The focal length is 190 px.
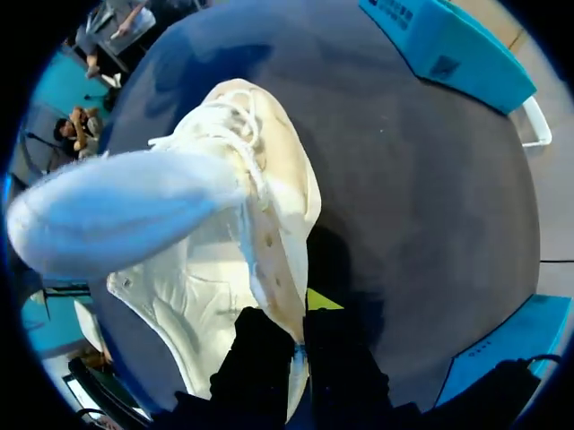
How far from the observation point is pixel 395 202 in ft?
0.55

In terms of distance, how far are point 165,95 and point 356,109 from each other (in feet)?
0.99

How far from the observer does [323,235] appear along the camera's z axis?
0.17 m

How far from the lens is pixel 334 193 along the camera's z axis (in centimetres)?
17.0

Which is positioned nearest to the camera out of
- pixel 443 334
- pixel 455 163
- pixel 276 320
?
pixel 276 320

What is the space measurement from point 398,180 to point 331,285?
12.1 centimetres

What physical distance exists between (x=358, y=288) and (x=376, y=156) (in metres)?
0.13

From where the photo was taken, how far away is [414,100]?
17.8 cm

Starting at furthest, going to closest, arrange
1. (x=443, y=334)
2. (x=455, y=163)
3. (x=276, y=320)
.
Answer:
(x=455, y=163) > (x=443, y=334) > (x=276, y=320)

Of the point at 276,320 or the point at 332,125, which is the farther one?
the point at 332,125

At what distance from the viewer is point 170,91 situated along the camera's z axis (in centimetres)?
20.4

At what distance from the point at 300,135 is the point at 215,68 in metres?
0.20

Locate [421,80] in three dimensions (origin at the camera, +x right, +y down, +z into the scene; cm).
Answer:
(18.5, -21.4, 18.2)

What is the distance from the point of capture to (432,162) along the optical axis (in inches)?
6.63

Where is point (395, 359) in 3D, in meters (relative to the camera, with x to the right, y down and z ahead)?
(0.105, 0.155, 0.147)

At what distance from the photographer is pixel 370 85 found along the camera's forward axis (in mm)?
183

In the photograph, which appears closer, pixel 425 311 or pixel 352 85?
pixel 425 311

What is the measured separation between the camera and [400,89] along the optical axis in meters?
0.18

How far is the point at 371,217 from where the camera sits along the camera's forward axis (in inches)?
6.53

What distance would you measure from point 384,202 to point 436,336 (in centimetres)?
17.3

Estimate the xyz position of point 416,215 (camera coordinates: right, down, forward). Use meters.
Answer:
(0.117, -0.005, 0.163)
